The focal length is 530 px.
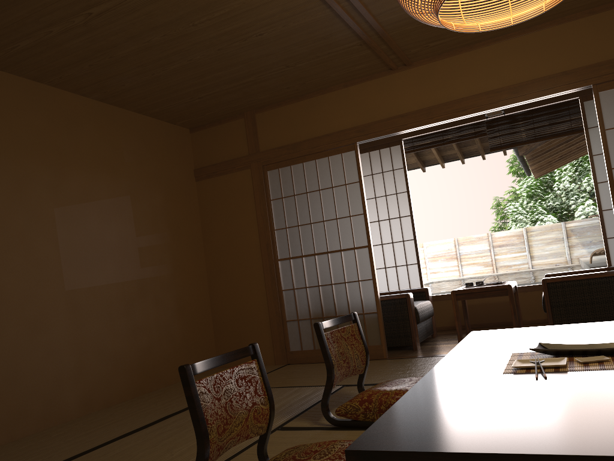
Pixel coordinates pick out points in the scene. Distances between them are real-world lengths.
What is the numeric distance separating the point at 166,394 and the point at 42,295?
1.27m

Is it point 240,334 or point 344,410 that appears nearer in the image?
point 344,410

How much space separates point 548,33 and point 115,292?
3994 mm

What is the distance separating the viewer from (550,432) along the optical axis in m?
1.23

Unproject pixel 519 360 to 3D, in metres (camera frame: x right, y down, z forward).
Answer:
(0.81, 0.45, 2.02)

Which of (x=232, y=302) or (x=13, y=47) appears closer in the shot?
(x=13, y=47)

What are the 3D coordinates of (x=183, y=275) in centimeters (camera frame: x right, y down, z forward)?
(-120, 33, 516)

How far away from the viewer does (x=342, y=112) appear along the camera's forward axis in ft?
15.9

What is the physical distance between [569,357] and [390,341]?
3.03m

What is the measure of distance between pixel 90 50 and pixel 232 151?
1.95 m

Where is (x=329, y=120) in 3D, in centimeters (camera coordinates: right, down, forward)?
(21, -111, 490)

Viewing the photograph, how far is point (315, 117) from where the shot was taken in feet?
16.3

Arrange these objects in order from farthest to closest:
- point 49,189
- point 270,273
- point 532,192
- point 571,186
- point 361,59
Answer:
point 532,192 > point 571,186 > point 270,273 > point 361,59 > point 49,189

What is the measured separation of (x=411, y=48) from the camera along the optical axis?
168 inches

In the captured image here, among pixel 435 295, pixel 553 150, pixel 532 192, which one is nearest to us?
pixel 435 295

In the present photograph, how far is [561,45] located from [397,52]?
1234 mm

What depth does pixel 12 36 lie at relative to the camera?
10.8ft

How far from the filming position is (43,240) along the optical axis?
383 cm

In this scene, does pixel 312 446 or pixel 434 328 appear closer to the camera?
pixel 312 446

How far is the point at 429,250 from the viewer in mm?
12265

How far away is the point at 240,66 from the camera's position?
4.18 metres

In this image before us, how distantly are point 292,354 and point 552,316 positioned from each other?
7.61ft

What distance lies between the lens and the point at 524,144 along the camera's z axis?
228 inches
